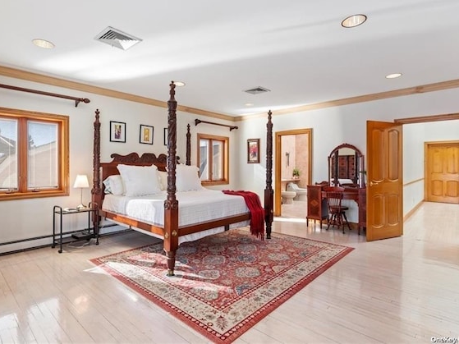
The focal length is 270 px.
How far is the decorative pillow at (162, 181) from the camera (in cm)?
510.5
